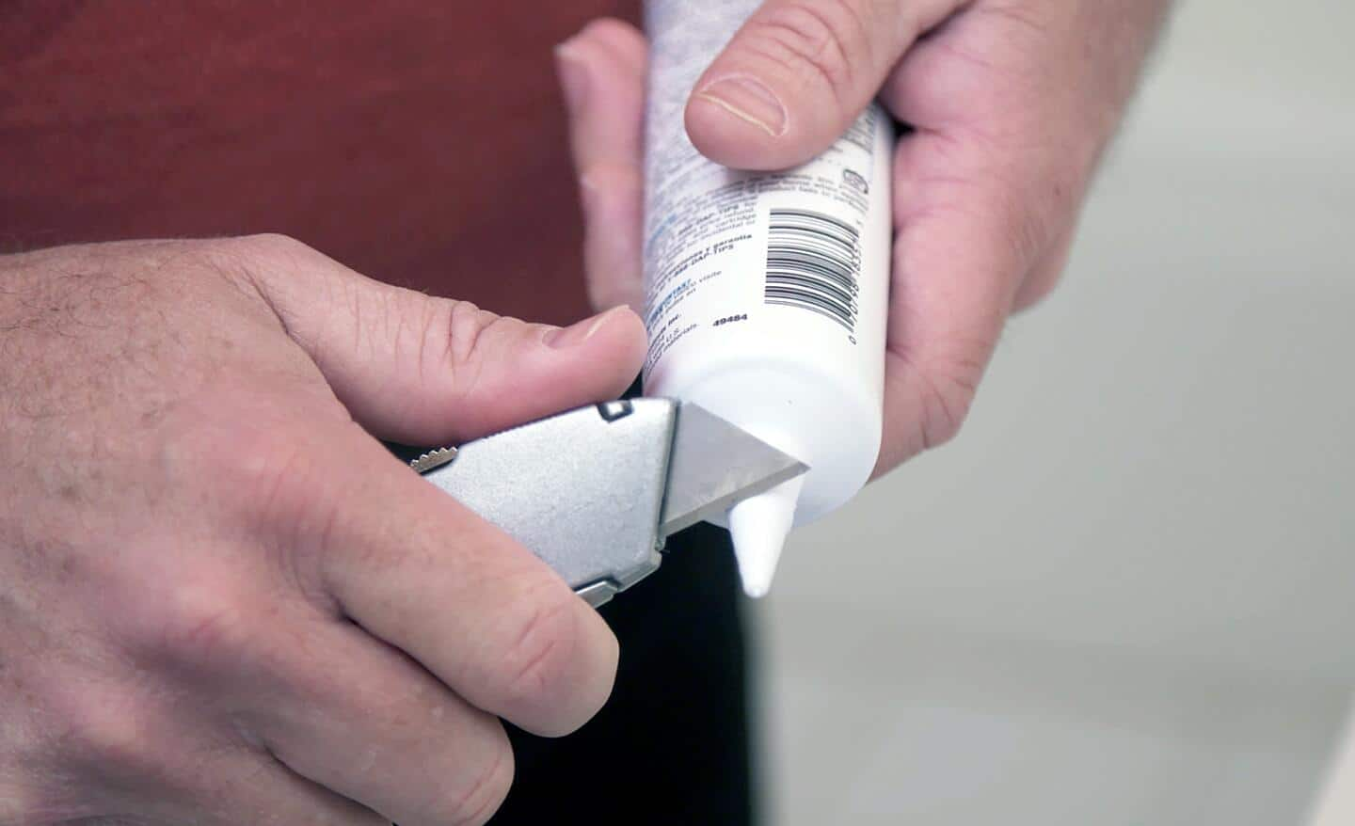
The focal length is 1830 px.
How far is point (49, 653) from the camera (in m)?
0.334
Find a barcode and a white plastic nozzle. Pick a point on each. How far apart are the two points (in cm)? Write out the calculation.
Barcode: at (813, 264), depth ≈ 37.0 cm
White plastic nozzle: at (763, 533), depth ≈ 35.9 cm
Offset across the image ≈ 5.5 cm
Depth offset = 37.0 − 35.9 = 1.1 cm
Straight-line distance = √(offset across the image² + depth offset²) = √(5.5² + 1.1²) = 5.6 cm
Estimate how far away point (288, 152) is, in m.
0.451
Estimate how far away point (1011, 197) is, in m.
0.442
